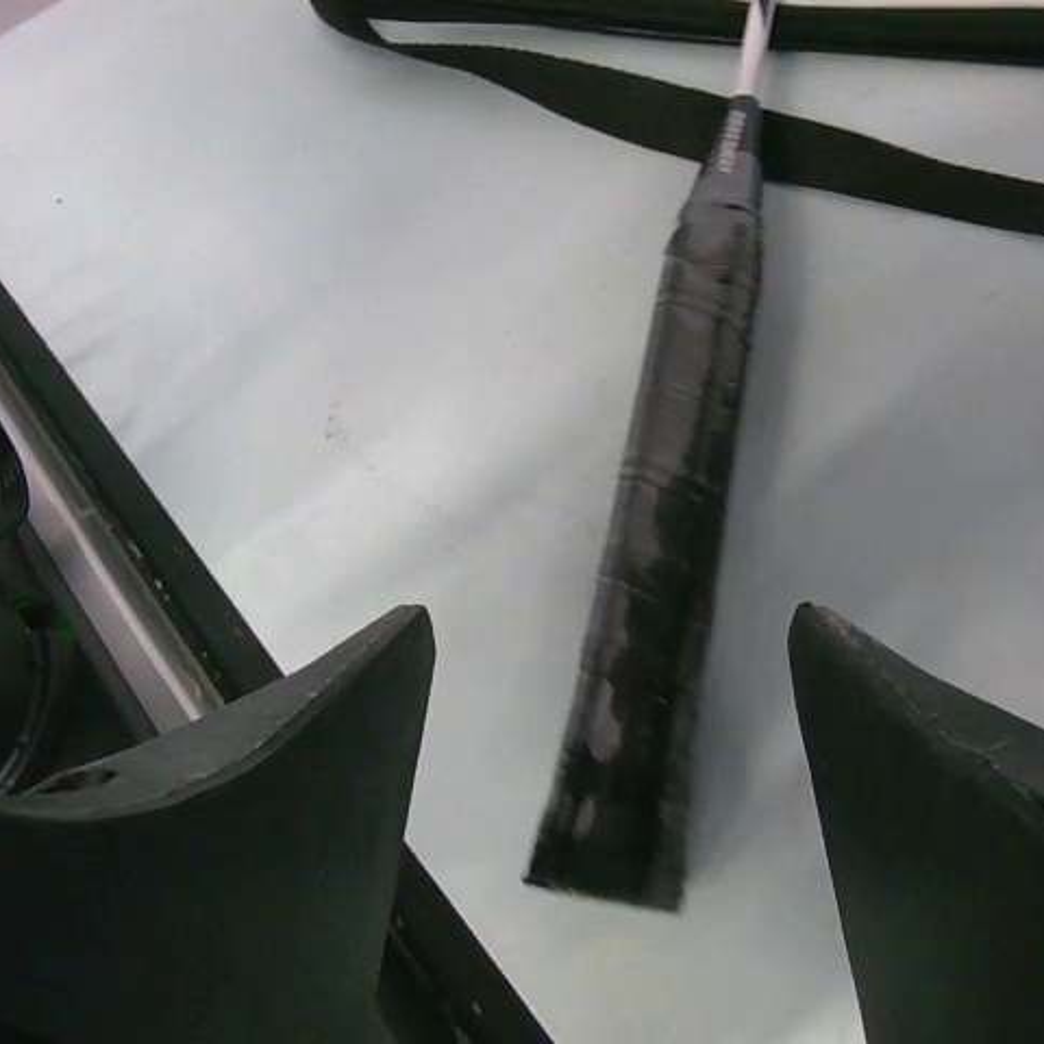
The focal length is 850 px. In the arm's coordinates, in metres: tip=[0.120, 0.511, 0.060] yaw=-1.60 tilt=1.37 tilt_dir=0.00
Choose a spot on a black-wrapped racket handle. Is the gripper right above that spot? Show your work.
Black-wrapped racket handle: at (662, 544)
Going straight down, the gripper lands at: (628, 664)
Offset right in the picture ≈ 0.007 m
Offset up in the picture ≈ 0.025 m
Picture right, in the arm's axes = (cos(yaw), sin(yaw)) = (cos(-1.60), sin(-1.60)) = (-0.029, -1.000)
Picture up, in the arm's axes = (-sin(yaw), cos(yaw)) = (1.000, -0.029)
Move = offset right · picture right + offset up · picture up = 0.007 · (-0.029, -1.000) + 0.025 · (1.000, -0.029) = (0.025, -0.008) m
Goal = tip + move = (0.120, 0.511) + (0.025, -0.008) = (0.145, 0.503) m
Length of the move = √(0.025² + (-0.008)²) = 0.026 m
Lined up (within 0.02 m)? 0.026 ≥ 0.02, so no
